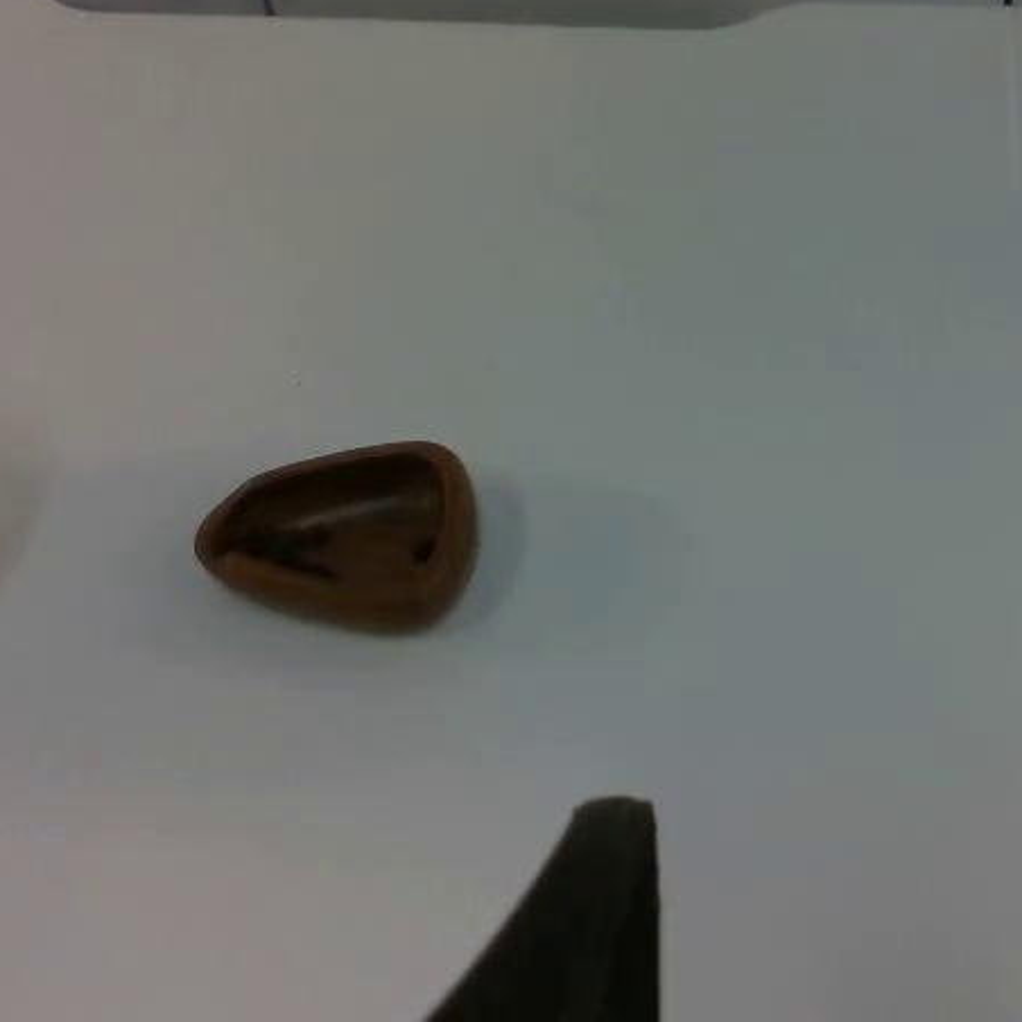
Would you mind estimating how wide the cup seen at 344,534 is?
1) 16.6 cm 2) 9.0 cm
2)
